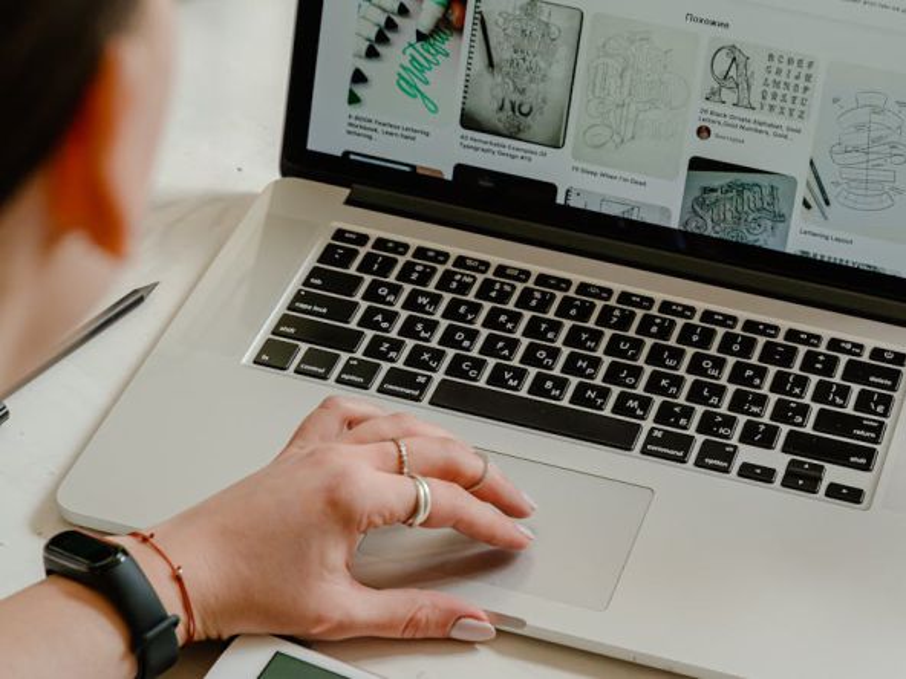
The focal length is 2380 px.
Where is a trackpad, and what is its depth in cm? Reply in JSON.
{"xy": [547, 565], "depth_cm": 96.2}
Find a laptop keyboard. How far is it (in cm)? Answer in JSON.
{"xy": [594, 366], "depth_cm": 104.0}
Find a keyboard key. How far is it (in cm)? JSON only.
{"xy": [536, 415], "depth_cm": 102.0}
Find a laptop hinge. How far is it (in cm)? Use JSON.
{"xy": [642, 259], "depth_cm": 109.2}
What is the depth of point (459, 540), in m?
0.971
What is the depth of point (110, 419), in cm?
100.7
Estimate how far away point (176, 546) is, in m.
0.933
